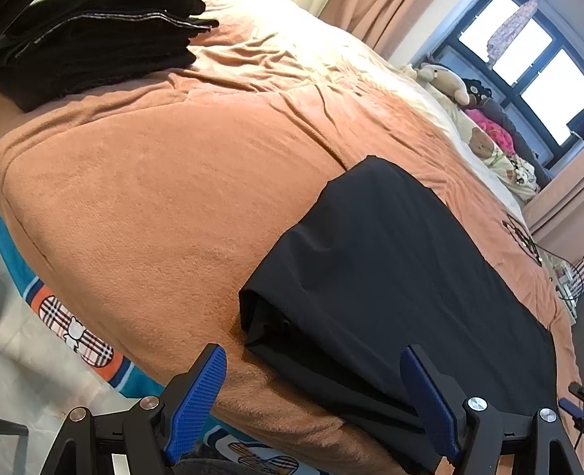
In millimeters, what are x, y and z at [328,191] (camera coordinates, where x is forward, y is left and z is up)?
(216, -28, 37)

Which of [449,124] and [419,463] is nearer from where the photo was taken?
[419,463]

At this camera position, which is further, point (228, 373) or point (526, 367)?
point (526, 367)

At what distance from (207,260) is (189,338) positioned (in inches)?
1.99

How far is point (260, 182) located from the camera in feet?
0.762

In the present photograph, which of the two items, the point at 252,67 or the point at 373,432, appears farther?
the point at 252,67

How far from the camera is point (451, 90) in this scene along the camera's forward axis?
1197mm

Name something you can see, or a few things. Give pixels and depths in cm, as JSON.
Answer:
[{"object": "orange blanket", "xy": [152, 186], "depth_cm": 17.3}]

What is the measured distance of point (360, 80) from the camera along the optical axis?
776 mm

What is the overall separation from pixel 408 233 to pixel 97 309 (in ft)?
0.794

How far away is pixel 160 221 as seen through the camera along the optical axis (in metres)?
0.159

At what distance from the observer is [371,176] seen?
0.827ft

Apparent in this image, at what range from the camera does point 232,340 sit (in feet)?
0.441

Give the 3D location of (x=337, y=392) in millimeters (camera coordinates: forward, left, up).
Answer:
(124, -23, -80)

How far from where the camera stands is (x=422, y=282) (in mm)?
207

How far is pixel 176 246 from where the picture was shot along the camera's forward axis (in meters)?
0.154

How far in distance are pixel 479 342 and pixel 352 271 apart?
0.537 feet

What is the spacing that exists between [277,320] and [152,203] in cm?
11.2
